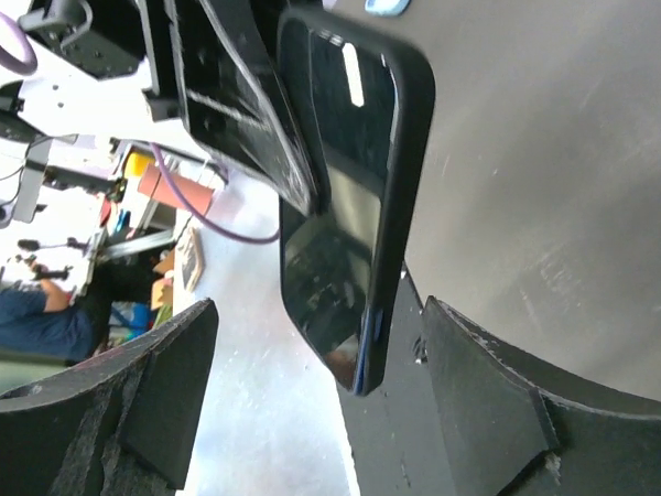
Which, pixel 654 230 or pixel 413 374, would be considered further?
pixel 413 374

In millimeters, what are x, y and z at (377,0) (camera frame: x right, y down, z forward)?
(54, -284, 494)

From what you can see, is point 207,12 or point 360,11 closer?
point 207,12

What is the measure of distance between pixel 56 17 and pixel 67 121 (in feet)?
0.662

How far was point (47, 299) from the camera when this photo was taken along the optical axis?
2086 mm

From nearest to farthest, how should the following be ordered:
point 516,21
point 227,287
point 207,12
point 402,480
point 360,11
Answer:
point 207,12, point 402,480, point 516,21, point 360,11, point 227,287

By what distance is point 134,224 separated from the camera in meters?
1.373

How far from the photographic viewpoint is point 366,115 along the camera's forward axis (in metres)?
0.122

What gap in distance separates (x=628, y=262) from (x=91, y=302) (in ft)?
9.300

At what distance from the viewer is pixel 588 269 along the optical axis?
0.235 meters

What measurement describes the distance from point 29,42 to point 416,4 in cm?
34.5

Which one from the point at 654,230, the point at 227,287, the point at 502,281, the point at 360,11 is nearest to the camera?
the point at 654,230

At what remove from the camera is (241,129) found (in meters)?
0.189

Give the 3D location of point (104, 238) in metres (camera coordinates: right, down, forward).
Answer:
(-1.453, -0.060, 2.757)

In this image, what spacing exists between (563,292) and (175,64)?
23.3cm

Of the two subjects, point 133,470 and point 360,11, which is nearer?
point 133,470

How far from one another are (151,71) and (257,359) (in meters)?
0.398

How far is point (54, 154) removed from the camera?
1199 millimetres

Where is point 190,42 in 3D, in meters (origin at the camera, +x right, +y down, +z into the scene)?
(-0.057, -0.084, 0.175)

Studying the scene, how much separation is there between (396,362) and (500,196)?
0.146 metres

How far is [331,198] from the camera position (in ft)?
0.509

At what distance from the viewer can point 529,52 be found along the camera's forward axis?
304 millimetres

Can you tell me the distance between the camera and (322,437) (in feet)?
1.268
